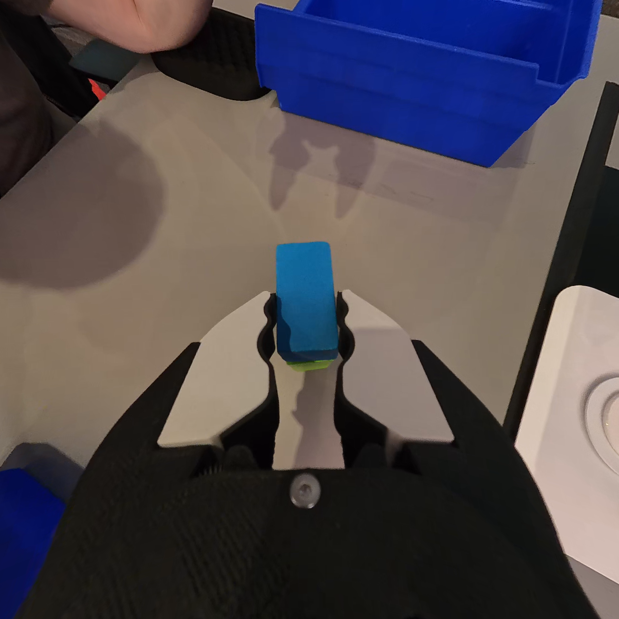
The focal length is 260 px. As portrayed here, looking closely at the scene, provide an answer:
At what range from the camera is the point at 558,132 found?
31.3 centimetres

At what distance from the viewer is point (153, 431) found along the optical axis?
65 mm

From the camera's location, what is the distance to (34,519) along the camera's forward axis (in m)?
0.182

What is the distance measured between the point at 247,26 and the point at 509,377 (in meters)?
0.531

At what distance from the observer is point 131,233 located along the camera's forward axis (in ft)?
0.938

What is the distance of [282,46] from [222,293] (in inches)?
9.92

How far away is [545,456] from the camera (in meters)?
0.214

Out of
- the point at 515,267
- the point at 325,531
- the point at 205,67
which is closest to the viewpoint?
the point at 325,531

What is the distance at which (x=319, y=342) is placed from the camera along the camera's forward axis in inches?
4.91

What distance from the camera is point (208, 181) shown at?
0.997 feet

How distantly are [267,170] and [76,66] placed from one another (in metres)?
0.540

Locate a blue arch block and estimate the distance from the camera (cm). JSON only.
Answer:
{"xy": [304, 298], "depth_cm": 13.2}

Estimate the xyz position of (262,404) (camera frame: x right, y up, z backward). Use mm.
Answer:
(-13, -26, -72)

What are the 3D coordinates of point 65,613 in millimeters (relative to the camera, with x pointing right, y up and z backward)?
(-35, -44, -37)

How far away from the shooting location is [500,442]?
63mm

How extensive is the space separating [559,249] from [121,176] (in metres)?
0.494

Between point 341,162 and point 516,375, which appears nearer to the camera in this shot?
point 516,375

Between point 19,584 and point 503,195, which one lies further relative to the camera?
point 503,195
